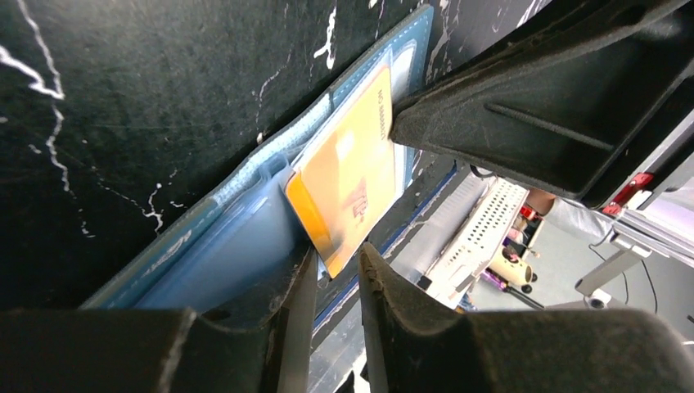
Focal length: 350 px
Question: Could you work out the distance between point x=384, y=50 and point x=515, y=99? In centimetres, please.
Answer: Roughly 5.4 cm.

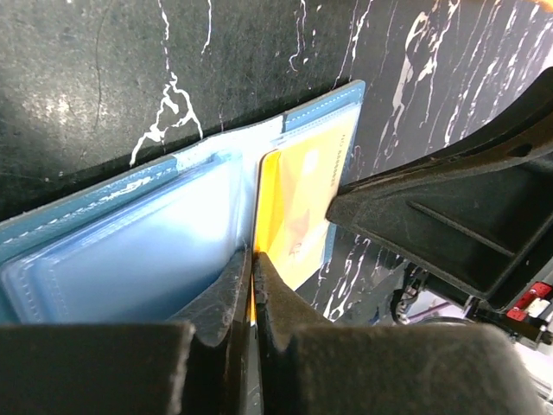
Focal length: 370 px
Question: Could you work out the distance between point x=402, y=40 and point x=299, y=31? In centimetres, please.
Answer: Roughly 8.4 cm.

